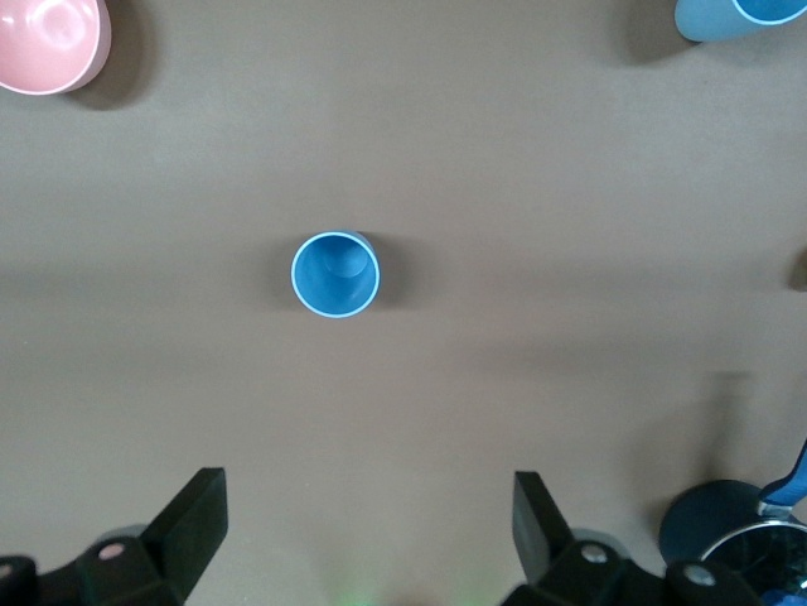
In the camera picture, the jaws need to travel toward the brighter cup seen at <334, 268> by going up.
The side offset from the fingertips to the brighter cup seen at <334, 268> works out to 6.5 cm left.
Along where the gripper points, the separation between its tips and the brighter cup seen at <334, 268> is 38.8 cm.
